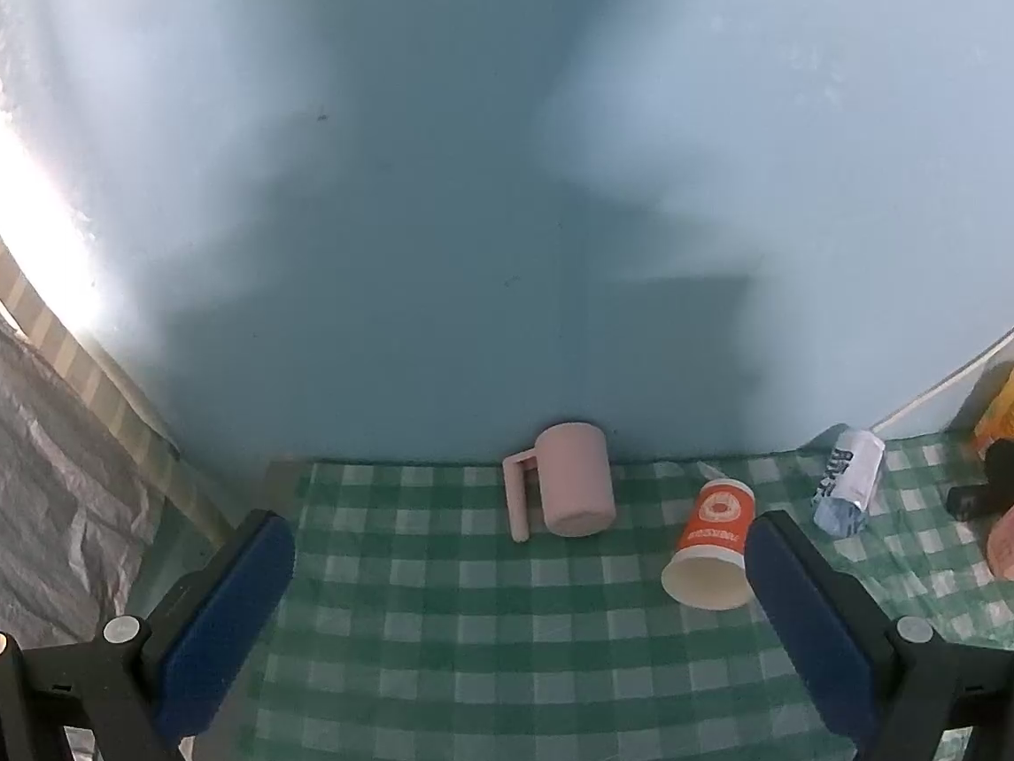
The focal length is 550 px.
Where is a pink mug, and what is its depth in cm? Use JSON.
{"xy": [571, 454], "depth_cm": 51.9}
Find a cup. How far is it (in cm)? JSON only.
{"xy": [704, 575], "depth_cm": 44.1}
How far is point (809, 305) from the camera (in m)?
0.437
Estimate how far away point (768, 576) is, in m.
0.096
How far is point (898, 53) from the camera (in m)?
0.277
